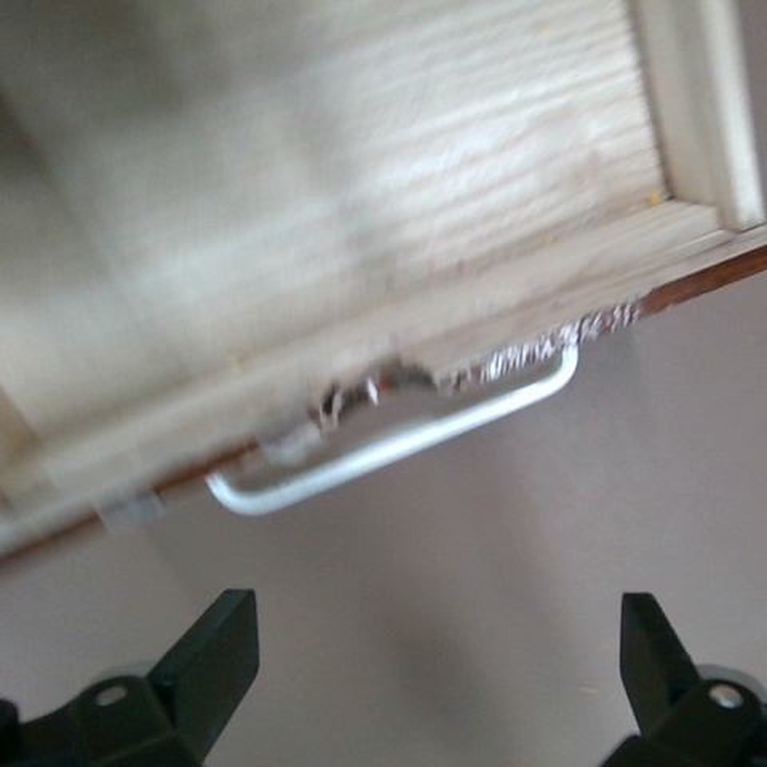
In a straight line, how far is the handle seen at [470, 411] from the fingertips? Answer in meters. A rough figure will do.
0.12
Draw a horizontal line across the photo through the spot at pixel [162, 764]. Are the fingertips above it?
yes
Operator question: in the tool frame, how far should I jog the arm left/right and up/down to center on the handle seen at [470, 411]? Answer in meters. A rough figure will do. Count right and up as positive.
0.01, 0.04
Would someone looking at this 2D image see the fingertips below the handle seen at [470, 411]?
yes
